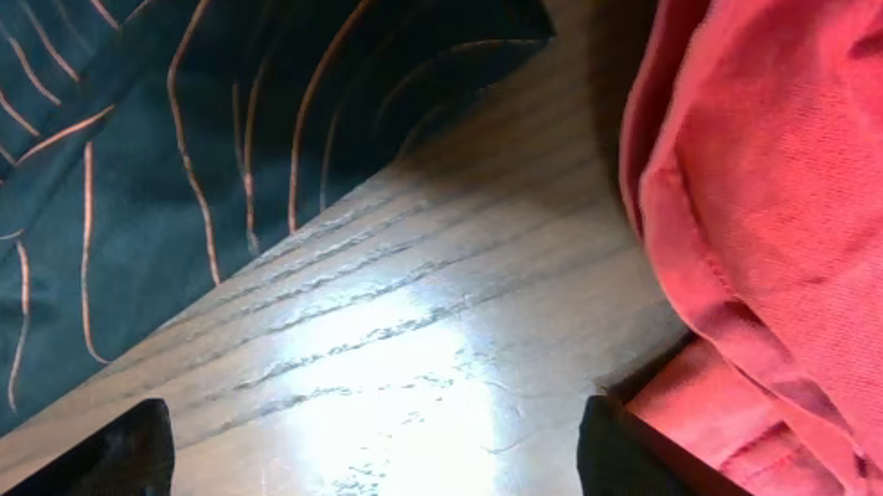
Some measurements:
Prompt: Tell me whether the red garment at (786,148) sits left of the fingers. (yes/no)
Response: no

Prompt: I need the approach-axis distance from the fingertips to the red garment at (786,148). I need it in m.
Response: around 0.042 meters

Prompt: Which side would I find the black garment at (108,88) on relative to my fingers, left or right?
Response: left

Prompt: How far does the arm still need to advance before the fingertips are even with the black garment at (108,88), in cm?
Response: around 5.9 centimeters

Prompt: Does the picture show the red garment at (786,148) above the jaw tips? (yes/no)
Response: yes

